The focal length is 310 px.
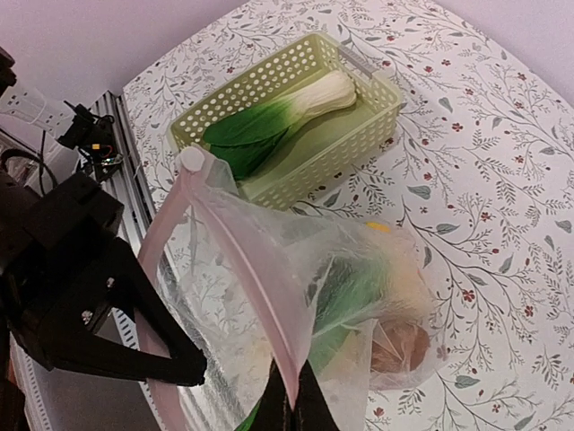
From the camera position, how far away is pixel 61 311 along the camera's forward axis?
9.6 centimetres

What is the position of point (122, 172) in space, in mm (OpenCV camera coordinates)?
(-336, -83, 555)

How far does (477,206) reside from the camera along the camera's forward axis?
0.351 m

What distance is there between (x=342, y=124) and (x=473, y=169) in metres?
0.205

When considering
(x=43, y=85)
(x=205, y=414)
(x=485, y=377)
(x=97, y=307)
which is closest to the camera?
(x=97, y=307)

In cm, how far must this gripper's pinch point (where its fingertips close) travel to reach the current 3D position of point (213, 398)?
34.5

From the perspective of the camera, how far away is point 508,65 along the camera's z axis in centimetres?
40.4

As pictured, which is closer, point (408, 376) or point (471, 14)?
point (408, 376)

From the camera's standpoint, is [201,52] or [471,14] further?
[201,52]

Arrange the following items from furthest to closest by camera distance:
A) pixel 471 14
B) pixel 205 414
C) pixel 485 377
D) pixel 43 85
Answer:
pixel 43 85 > pixel 471 14 > pixel 205 414 > pixel 485 377

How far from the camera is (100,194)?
4.70 inches

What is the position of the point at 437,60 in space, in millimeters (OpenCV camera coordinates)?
(260, -268, 446)

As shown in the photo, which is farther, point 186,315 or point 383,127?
point 186,315

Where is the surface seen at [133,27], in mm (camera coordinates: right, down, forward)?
(-392, -470, 605)

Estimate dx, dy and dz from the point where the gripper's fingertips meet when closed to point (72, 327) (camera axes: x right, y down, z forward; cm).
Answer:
(-8.9, -0.6, 0.3)

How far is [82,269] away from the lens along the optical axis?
11.4 centimetres

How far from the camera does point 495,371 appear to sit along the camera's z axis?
0.276m

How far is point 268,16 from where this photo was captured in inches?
23.96

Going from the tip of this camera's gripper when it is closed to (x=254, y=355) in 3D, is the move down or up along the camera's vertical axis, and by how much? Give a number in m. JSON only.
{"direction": "down", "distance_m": 0.127}

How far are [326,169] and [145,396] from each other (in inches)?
17.06

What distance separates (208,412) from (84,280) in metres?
0.342

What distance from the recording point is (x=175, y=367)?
0.126m

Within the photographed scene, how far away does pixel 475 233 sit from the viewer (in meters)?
0.342

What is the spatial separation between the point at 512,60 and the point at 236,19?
61.8cm

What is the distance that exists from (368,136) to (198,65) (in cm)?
44.3

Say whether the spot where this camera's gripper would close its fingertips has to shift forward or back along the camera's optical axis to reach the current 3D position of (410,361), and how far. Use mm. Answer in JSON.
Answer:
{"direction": "forward", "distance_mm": 207}

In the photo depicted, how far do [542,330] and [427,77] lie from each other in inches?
16.46
